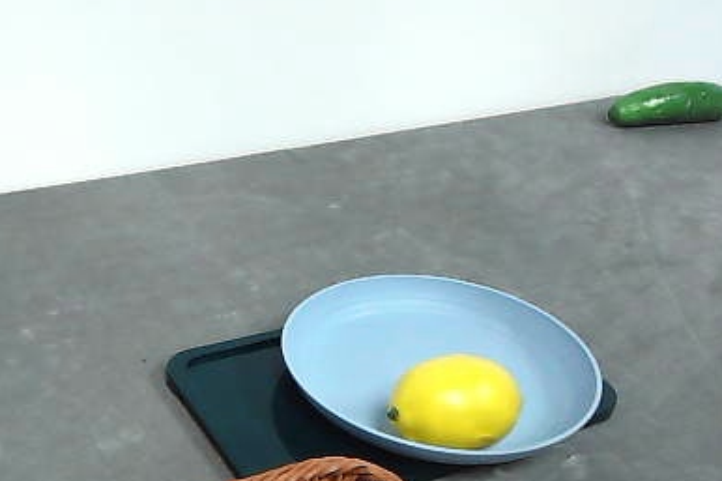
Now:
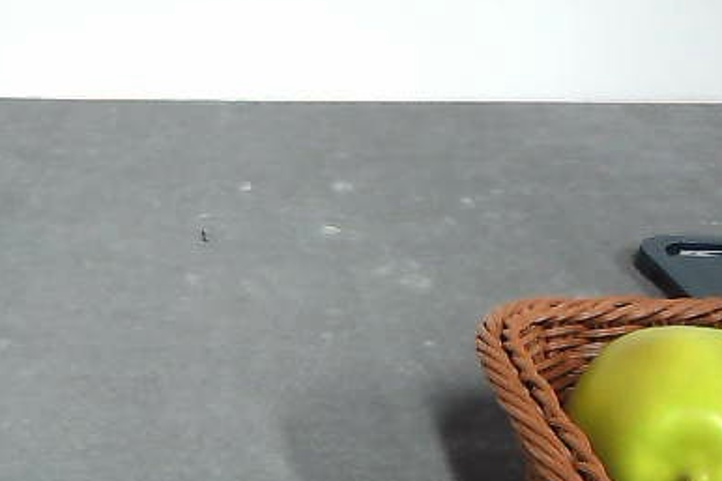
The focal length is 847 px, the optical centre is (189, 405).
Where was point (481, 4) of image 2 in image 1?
[9, 106]
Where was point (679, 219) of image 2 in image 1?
[201, 317]
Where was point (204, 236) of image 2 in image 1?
out of view
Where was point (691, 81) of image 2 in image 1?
[206, 142]
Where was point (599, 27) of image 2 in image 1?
[119, 111]
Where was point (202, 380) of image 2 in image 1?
out of view
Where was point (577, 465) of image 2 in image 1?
out of view
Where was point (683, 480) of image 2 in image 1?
out of view
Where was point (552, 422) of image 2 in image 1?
out of view
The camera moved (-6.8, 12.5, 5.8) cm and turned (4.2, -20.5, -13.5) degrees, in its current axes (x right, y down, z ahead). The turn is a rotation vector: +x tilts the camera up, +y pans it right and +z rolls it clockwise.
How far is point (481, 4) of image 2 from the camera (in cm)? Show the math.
Same point in image 1: (9, 106)
Lens distortion: small
Corrected for the turn = (9, 106) rotated by (-4.2, 20.5, 13.5) degrees = (380, 176)
Disparity in y = 176 - 4 = 172 px
Pixels from centre = 176 - 405 = -229 px
Depth = (focal length * move down - pixels from centre * move ahead) / disparity = (847 * 12.5 - (-229) * 5.8) / 172 = (10587.5 - (-1328.2)) / 172 = 11915.7 / 172 = 69.3 cm
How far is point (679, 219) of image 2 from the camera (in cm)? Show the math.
Same point in image 1: (201, 317)
Lens distortion: small
Corrected for the turn = (201, 317) rotated by (-4.2, 20.5, 13.5) degrees = (531, 418)
Disparity in y = 418 - 219 = 199 px
Pixels from centre = 418 - 405 = 13 px
Depth = (focal length * move down - pixels from centre * move ahead) / disparity = (847 * 12.5 - 13 * 5.8) / 199 = (10587.5 - 75.4) / 199 = 10512.1 / 199 = 52.8 cm
